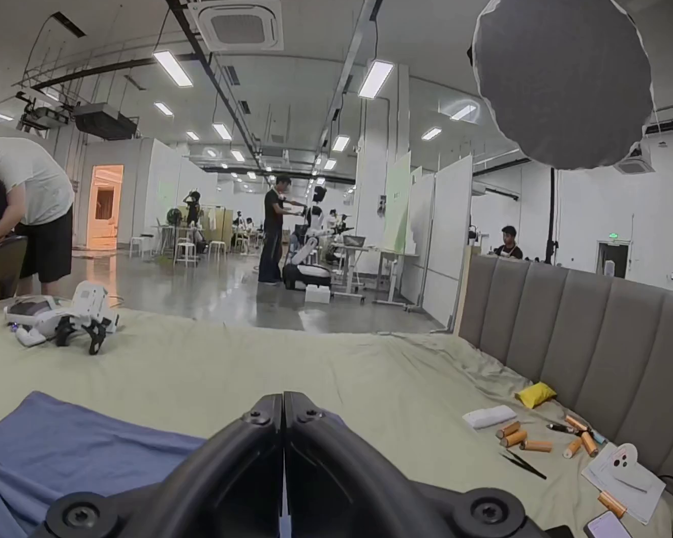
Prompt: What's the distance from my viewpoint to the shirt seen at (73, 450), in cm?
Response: 24.5 centimetres

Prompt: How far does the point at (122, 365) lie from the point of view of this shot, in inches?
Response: 21.5 inches

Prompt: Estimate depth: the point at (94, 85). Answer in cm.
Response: 407.4 centimetres

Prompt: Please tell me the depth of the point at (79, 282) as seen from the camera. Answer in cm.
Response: 276.1 centimetres

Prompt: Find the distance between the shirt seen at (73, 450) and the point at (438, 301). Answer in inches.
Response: 126.2 inches

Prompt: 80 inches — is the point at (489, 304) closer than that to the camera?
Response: Yep

